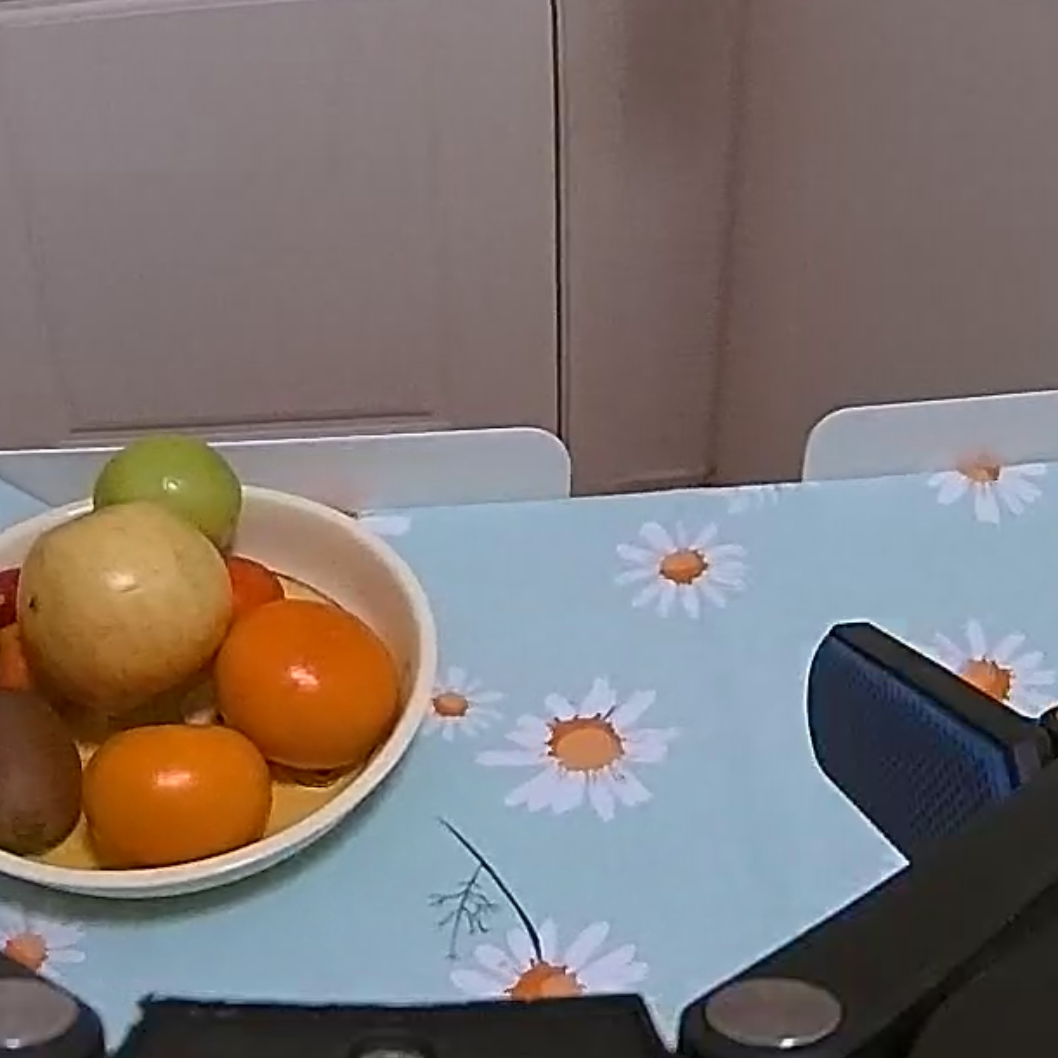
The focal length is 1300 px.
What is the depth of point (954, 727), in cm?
10.5
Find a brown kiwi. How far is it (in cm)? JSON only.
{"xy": [19, 793], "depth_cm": 38.4}
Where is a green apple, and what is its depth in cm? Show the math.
Pixel: (202, 472)
Edges: (109, 461), (241, 504)
Apparent size = √((241 − 109)² + (504 − 461)²) = 139 px
Real size ≈ 5.2 cm
Depth = focal length × real size ÷ apparent size = 1300 × 5.2 ÷ 139 = 48.6 cm
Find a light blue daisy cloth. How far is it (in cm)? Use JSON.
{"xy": [606, 809], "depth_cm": 41.1}
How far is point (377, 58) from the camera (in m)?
1.354
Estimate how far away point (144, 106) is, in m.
1.380
